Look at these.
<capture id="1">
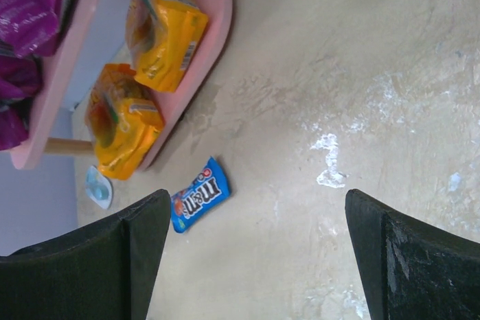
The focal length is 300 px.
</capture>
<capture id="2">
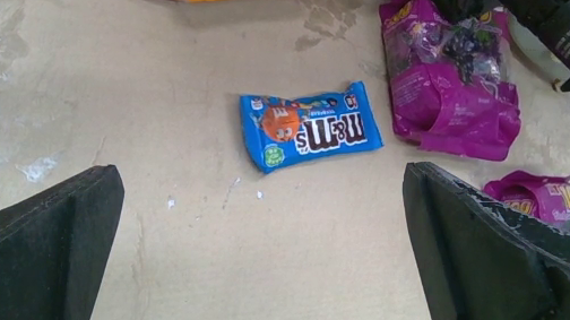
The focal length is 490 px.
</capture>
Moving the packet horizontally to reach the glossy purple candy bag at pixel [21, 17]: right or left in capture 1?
left
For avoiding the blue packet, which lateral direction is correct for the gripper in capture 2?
left
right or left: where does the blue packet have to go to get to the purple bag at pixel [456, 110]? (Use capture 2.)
right
